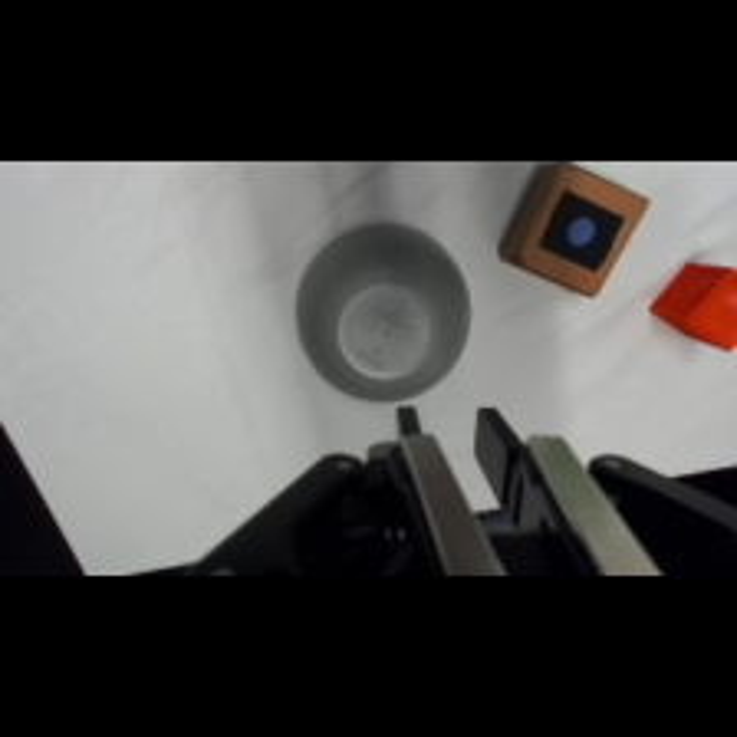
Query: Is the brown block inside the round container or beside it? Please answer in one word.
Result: Beside
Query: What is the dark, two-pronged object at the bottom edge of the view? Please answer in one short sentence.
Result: It is a robotic gripper.
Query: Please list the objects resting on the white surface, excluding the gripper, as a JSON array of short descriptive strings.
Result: ["grey round container", "brown block with a blue dot on a black square", "red block"]
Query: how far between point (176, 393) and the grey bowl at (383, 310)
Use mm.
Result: 251 millimeters.
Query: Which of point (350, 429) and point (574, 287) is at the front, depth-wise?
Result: Point (574, 287).
